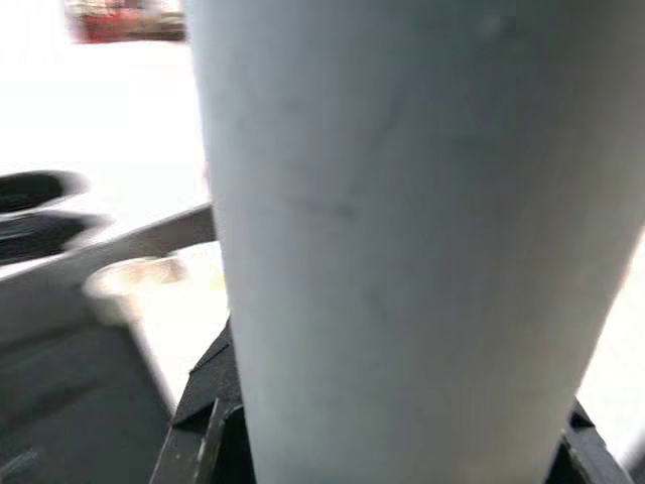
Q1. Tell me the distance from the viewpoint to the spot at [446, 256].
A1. approx. 4.7 centimetres

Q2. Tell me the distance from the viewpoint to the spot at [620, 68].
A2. approx. 4.3 centimetres

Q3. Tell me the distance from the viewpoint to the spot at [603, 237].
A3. approx. 4.9 centimetres

